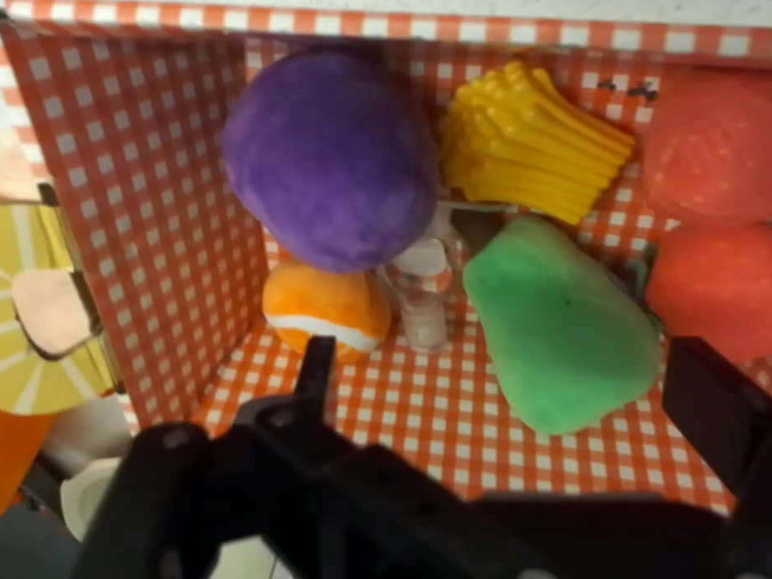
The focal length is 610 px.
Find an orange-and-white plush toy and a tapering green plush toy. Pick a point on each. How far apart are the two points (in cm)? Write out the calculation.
Orange-and-white plush toy: pixel (326, 308), depth ≈ 25.3 cm
Tapering green plush toy: pixel (562, 330), depth ≈ 21.9 cm
Difference across the image ≈ 8.8 cm
Depth difference = 25.3 - 21.9 = 3.4 cm
Distance = sqrt(difference across the image^2 + depth difference^2) = sqrt(8.8^2 + 3.4^2) = 9.4 cm
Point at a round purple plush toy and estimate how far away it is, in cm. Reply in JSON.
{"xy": [335, 160], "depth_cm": 17.3}
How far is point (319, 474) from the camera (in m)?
0.094
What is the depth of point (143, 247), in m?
0.209
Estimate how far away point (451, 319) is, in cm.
29.2
